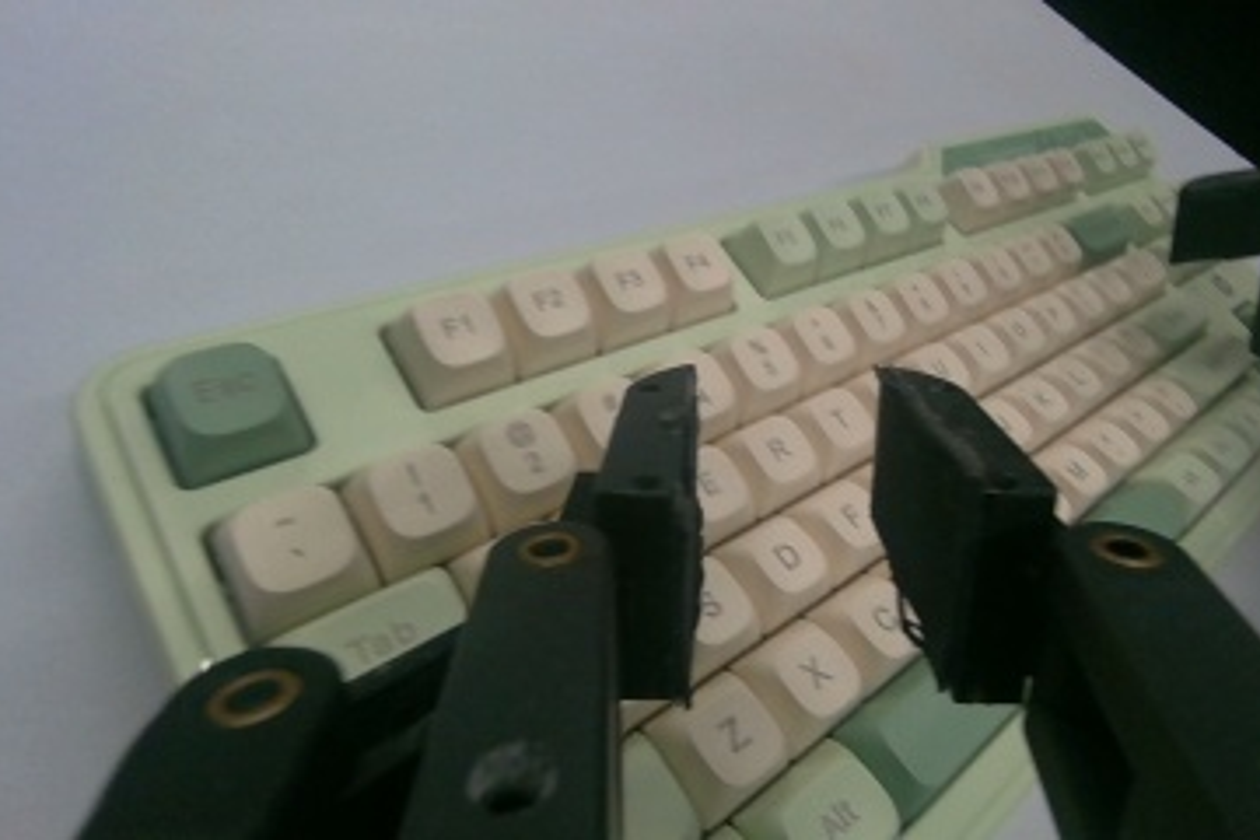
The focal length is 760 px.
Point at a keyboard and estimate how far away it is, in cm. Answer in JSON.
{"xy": [327, 446], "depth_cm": 12.4}
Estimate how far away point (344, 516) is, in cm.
11.2
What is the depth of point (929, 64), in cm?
38.0
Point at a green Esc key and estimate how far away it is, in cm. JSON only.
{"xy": [222, 404], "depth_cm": 11.2}
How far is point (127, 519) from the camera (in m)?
0.109
